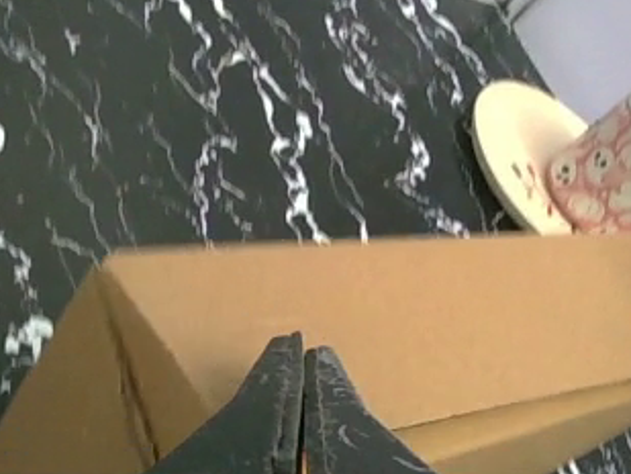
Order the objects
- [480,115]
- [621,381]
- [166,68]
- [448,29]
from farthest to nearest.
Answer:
1. [448,29]
2. [480,115]
3. [166,68]
4. [621,381]

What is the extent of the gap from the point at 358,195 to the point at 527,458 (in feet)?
1.021

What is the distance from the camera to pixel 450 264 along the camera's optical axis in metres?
0.232

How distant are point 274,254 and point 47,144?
25.8cm

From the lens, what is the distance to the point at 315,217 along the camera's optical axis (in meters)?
0.499

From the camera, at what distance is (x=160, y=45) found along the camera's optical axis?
0.508 meters

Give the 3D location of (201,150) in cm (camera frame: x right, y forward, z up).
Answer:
(-6.8, 47.6, 5.1)

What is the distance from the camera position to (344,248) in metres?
0.213

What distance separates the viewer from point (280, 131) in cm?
52.7

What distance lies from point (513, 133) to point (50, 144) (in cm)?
40.7

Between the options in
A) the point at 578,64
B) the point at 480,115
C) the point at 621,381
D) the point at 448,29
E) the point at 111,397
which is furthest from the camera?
the point at 578,64

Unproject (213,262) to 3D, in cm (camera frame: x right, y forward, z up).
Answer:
(-2.4, 18.6, -0.6)

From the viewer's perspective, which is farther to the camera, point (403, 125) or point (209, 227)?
point (403, 125)

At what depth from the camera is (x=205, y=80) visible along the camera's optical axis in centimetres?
51.3

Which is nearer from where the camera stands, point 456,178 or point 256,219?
point 256,219

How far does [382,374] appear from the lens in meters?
0.187

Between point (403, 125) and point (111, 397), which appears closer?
point (111, 397)

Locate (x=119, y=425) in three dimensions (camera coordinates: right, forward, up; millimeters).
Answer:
(-42, 169, -40)

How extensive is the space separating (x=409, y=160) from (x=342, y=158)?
0.223 ft

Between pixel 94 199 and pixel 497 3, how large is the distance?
629 mm

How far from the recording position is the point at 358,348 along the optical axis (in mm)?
190

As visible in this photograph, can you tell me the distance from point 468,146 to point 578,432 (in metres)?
0.427

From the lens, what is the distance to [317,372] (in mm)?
124
